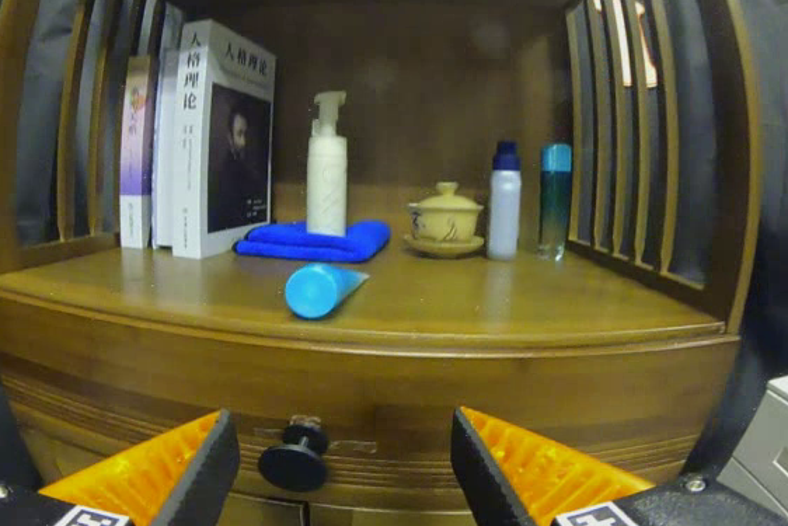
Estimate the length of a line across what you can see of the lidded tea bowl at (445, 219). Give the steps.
Actual size ≈ 7.0 cm
Edge pixels: (411, 221), (479, 218)
Size in the image = sqrt((479 - 411)^2 + (221 - 218)^2) = 68 px
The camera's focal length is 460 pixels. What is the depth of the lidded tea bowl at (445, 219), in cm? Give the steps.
Depth = focal length * actual size / size in the image = 460 * 7.0 / 68 = 47.4 cm
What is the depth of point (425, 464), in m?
0.23
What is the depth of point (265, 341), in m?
0.24
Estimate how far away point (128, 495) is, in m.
0.09
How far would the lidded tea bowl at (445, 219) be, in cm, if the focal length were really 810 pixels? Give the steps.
Depth = focal length * actual size / size in the image = 810 * 7.0 / 68 = 83.4 cm
